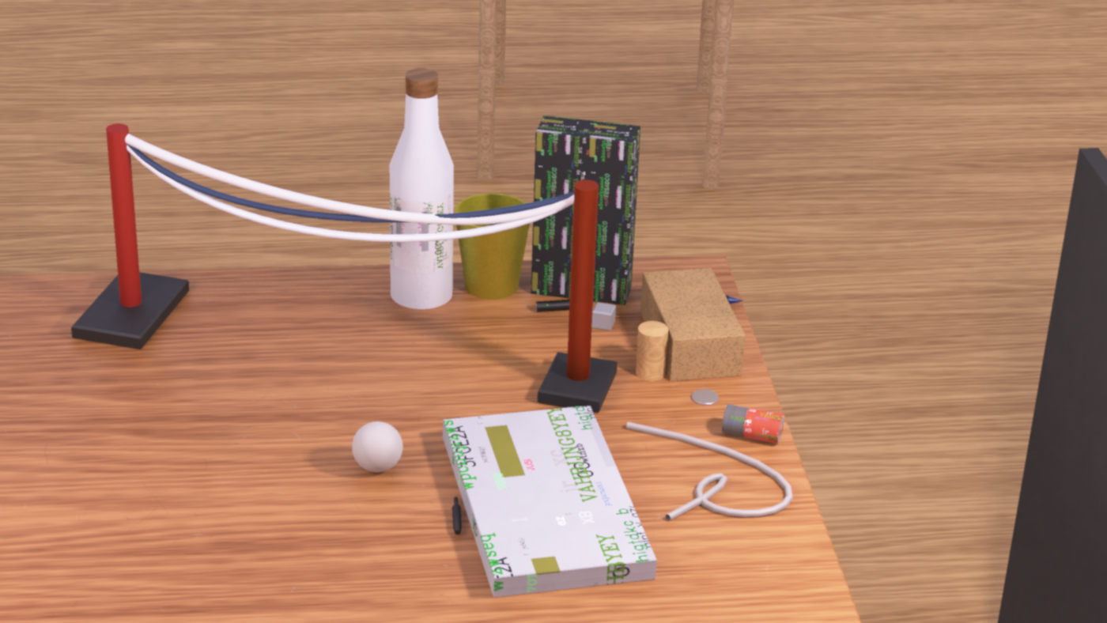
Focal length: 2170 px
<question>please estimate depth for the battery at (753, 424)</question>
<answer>That's 1.88 m.</answer>
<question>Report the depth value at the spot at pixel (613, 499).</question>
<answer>I'd estimate 1.78 m.</answer>
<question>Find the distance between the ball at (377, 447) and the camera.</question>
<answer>Estimated at 1.81 m.</answer>
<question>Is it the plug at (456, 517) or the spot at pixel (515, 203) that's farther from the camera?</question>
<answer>That would be the spot at pixel (515, 203).</answer>
